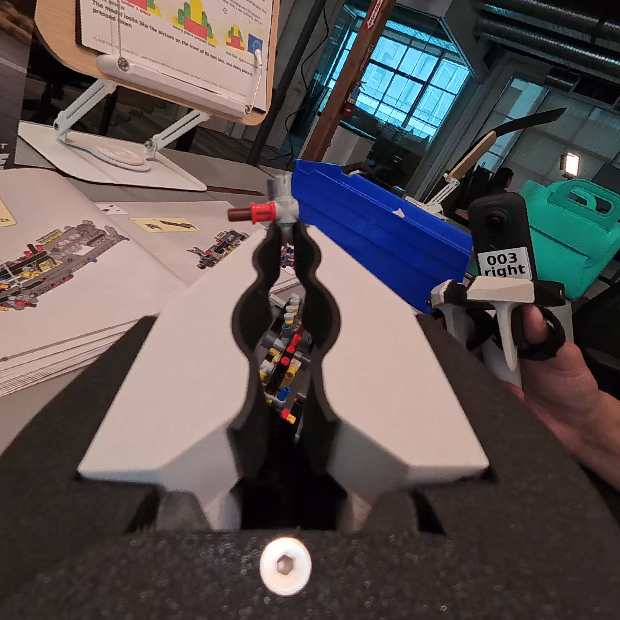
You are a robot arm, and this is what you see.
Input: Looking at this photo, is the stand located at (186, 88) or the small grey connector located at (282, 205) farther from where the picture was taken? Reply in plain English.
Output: The stand, by depth.
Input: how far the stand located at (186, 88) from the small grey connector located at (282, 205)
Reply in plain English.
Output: Best guess: 40.6 cm.
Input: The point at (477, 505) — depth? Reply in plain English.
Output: Its depth is about 6.4 cm.
